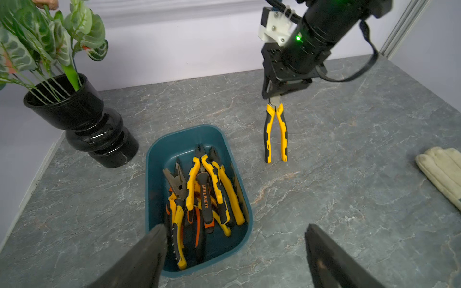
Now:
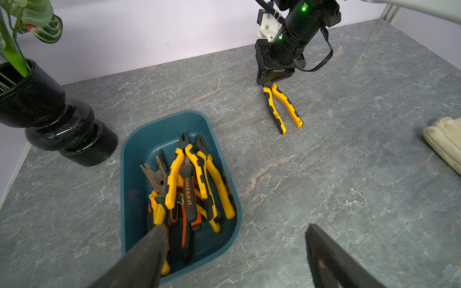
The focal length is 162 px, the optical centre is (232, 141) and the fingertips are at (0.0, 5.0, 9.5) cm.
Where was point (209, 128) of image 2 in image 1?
[225, 141]
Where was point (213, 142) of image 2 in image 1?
[227, 154]
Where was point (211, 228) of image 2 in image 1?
[223, 231]
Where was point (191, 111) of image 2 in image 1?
[207, 124]
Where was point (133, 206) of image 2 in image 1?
[153, 206]
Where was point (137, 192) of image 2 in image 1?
[156, 194]
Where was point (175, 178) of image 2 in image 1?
[193, 183]
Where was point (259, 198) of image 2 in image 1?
[266, 208]
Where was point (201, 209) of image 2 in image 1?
[214, 213]
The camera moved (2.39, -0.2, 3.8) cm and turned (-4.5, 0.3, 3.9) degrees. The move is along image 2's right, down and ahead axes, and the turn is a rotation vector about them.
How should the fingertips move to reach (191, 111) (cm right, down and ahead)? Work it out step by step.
Match in image 1: (207, 124)
Lens distortion: small, but non-square pixels can throw off triangulation
Estimated depth ≈ 32.3 cm
Right of the camera ≈ -8.2 cm
Down from the camera ≈ -5.7 cm
Offset = (right, down, depth) - fingertips = (-8.2, -5.7, 32.3) - (0.0, 5.0, 9.5) = (-8.2, -10.7, 22.8) cm
Between the fingers? no
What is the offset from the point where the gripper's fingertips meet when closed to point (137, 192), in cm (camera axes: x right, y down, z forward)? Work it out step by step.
Match in image 1: (156, 194)
Lens distortion: small
With the camera's turn undone = (156, 194) rotated by (4.5, -0.3, -3.9) degrees = (160, 185)
Disparity in x = 160 - 137 = 23 px
Pixels from centre = 160 - 232 = -72 px
Depth = (focal length · move right - pixels from centre · move ahead) / disparity = (162 · 2.39 - (-72) · 3.8) / 23 = (387.18 - (-273.6)) / 23 = 660.78 / 23 = 28.7 cm
Right of the camera ≈ -16.9 cm
Down from the camera ≈ 8.5 cm
Offset = (right, down, depth) - fingertips = (-16.9, 8.5, 28.7) - (0.0, 5.0, 9.5) = (-16.9, 3.5, 19.2) cm
Between the fingers? no
